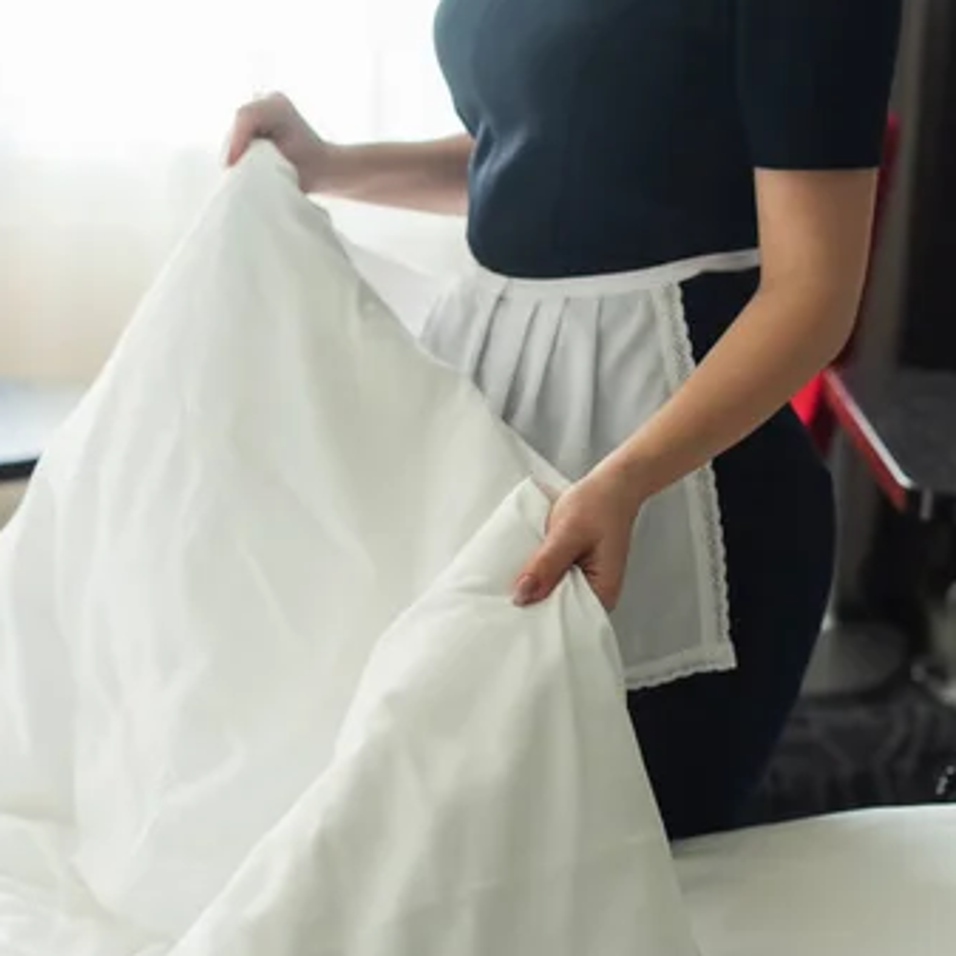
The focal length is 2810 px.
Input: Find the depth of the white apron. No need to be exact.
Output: 8 feet.
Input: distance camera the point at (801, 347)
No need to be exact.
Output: 7 feet.
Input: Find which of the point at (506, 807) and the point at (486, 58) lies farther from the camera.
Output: The point at (486, 58).
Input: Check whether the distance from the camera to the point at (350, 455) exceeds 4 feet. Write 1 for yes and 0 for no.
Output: 1
